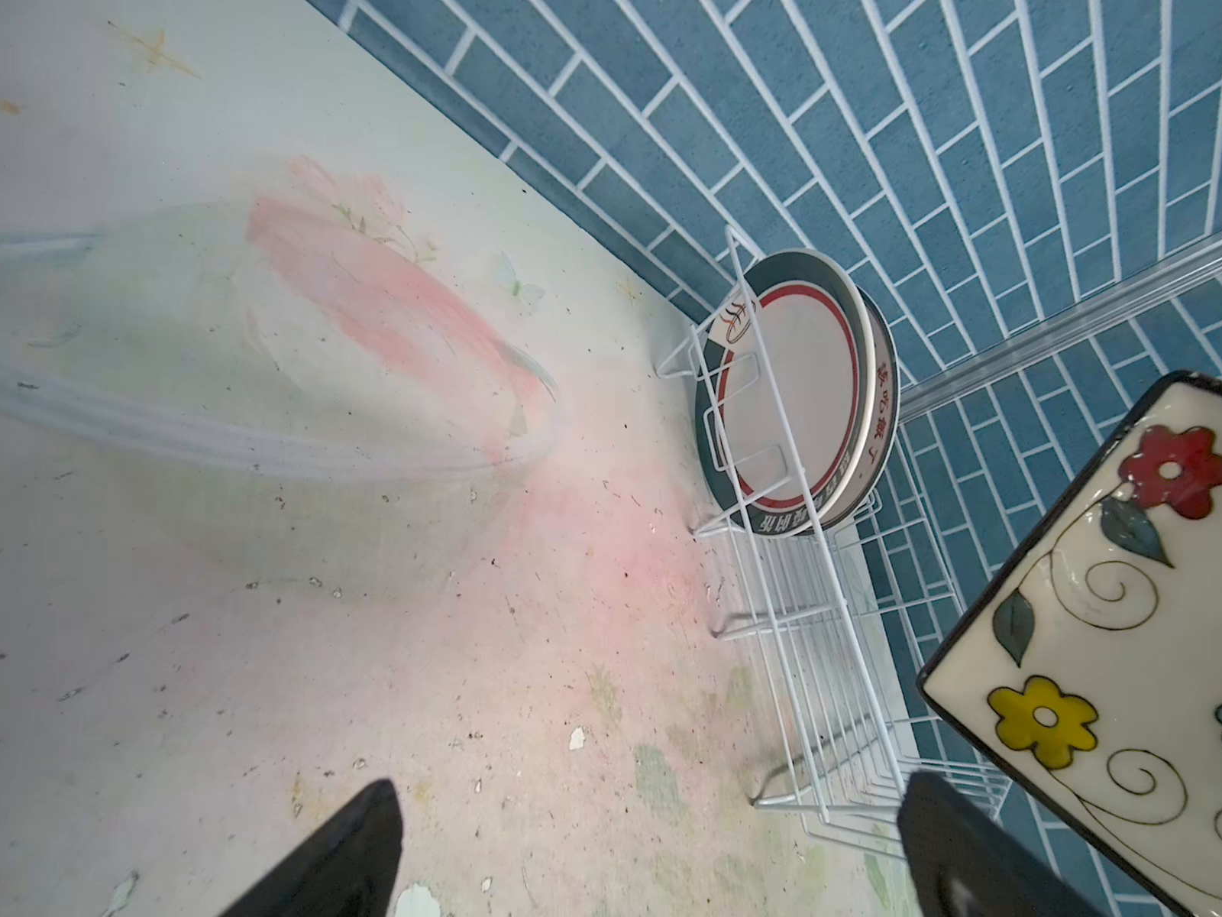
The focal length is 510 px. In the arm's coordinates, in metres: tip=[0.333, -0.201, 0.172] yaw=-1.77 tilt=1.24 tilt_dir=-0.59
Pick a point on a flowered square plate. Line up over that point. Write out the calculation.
Flowered square plate: pixel (1175, 635)
Where the gripper would land: (320, 821)
Offset right in the picture ≈ 0.303 m
Offset up in the picture ≈ 0.081 m
Picture right, in the arm's axes = (cos(yaw), sin(yaw)) = (cos(-1.77), sin(-1.77)) = (-0.198, -0.980)
Picture up, in the arm's axes = (-sin(yaw), cos(yaw)) = (0.980, -0.198)
Move = offset right * picture right + offset up * picture up = 0.303 * (-0.198, -0.980) + 0.081 * (0.980, -0.198) = (0.019, -0.313) m
Target = tip + move = (0.333, -0.201) + (0.019, -0.313) = (0.352, -0.514) m
Distance to move = sqrt(0.019^2 + (-0.313)^2) = 0.314 m
Lined up before the move (within 0.02 m)? 0.314 >= 0.02, so no
